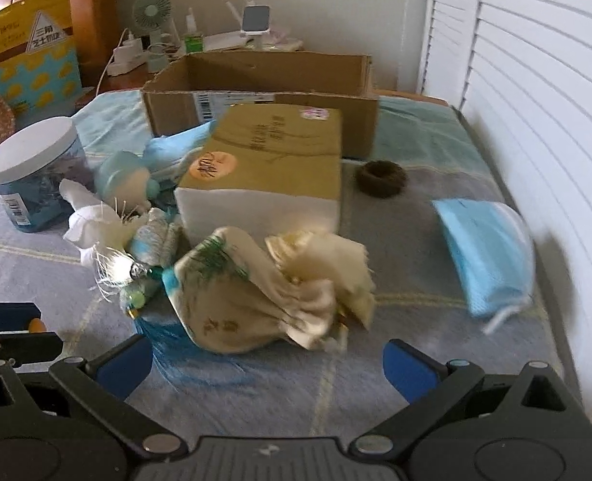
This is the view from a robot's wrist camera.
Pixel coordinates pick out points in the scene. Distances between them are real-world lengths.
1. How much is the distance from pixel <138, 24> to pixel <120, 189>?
Around 71 centimeters, point to point.
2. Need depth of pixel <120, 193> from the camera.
Close to 25 centimeters.
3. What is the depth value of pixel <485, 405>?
It's roughly 8 centimeters from the lens.
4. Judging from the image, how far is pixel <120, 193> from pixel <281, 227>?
Close to 13 centimeters.
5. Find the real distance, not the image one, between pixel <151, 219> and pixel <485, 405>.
Just about 22 centimeters.
